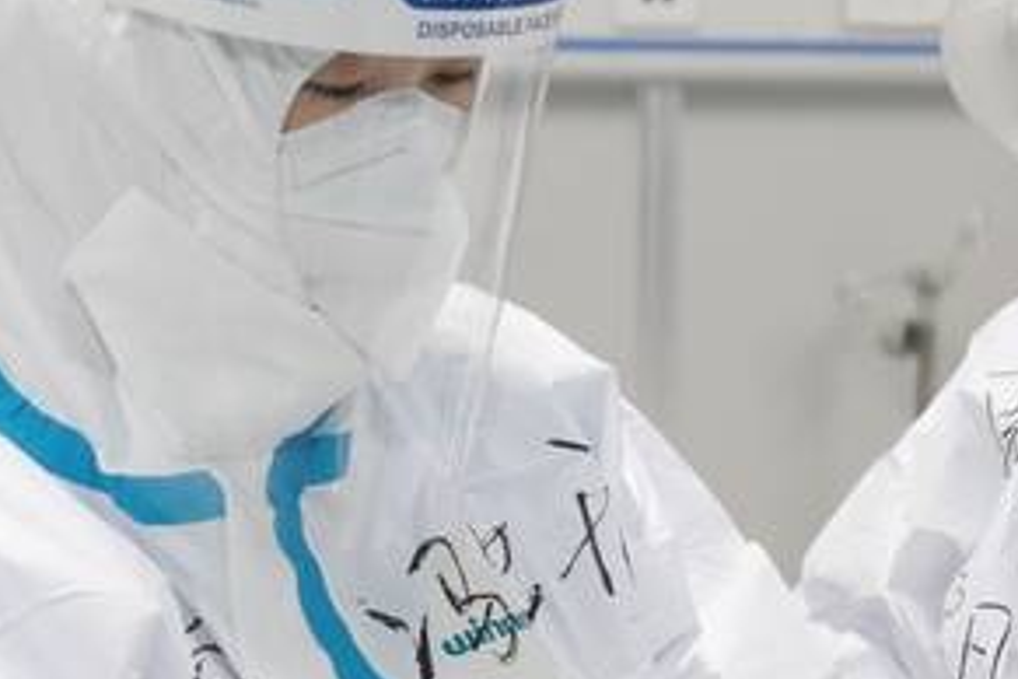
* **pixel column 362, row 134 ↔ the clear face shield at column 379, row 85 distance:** 0.019 m
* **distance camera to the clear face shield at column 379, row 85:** 0.898 m
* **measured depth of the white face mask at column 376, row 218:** 0.901 m
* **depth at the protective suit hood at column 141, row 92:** 0.862 m
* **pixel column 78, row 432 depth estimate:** 0.889 m
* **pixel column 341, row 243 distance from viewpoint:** 0.898 m
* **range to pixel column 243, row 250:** 0.883 m
